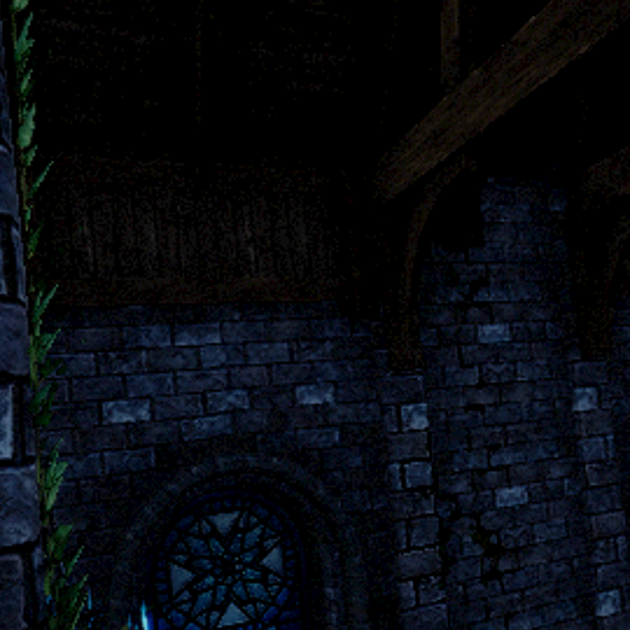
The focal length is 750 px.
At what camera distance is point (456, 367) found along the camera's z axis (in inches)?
257

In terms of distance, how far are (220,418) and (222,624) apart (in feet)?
5.51

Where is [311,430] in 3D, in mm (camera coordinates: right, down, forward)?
(2, 964, 6038)

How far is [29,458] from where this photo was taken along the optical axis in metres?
1.93

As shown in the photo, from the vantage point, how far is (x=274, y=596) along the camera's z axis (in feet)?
20.0

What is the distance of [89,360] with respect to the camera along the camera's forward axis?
18.5 ft

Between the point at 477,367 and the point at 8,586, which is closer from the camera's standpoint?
the point at 8,586

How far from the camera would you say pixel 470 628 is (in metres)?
6.14

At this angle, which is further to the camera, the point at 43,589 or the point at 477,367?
the point at 477,367

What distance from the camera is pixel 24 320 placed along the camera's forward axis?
2016 mm

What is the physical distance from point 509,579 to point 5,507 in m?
5.48

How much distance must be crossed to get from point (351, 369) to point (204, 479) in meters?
1.52

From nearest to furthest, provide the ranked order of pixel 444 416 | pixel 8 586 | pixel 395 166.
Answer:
pixel 8 586 < pixel 395 166 < pixel 444 416

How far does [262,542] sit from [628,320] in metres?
4.19

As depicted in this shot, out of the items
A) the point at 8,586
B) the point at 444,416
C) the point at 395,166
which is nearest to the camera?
the point at 8,586

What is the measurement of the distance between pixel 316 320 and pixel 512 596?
9.88 feet

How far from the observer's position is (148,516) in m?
5.29

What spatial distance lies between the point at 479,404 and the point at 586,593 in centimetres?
211

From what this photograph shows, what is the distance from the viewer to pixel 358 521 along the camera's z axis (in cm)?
602

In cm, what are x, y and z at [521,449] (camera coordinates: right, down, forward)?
(192, 126, 660)

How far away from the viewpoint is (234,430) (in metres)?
5.86

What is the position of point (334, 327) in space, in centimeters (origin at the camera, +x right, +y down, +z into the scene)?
(20, 14, 626)
